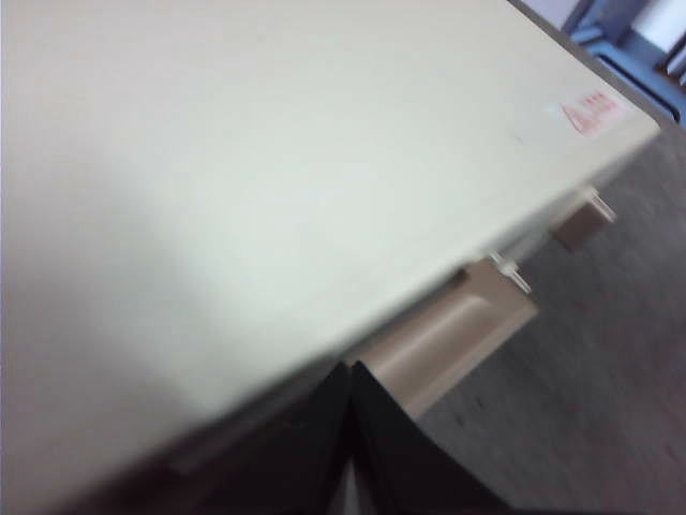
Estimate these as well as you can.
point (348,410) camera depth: 10.5 cm
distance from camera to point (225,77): 16.7 cm
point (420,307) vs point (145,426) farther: point (420,307)
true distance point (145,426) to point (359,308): 5.7 cm
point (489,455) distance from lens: 33.9 cm
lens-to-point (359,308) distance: 12.8 cm
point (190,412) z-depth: 10.4 cm
